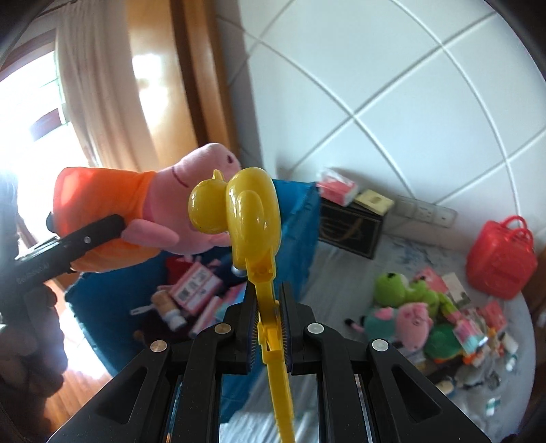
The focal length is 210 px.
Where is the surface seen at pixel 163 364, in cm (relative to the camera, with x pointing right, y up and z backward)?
(-3.4, -4.3, -5.0)

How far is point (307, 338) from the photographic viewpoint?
0.07 metres

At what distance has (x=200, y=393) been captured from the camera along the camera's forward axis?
0.04m

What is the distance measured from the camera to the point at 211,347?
0.06 meters

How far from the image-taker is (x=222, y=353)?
62mm

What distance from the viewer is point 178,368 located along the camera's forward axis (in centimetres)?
5.7

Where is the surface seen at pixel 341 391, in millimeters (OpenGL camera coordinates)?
(20, -45, -43)

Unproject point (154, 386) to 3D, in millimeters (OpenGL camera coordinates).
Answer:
(-33, -46, -41)

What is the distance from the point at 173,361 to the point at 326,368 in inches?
2.02

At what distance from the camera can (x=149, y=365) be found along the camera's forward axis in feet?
0.16

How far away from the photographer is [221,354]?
0.202 feet

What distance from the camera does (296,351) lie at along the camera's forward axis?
2.53 inches

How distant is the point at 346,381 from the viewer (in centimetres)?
4.5
